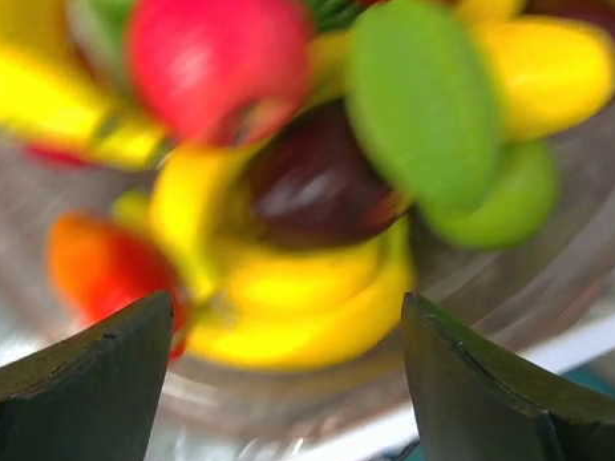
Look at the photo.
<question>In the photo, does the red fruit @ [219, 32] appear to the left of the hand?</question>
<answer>yes</answer>
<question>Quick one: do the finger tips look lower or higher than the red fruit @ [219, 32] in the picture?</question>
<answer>lower</answer>
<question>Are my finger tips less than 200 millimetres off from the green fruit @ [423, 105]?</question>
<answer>yes</answer>
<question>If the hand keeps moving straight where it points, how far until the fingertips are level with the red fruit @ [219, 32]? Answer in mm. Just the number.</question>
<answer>104</answer>
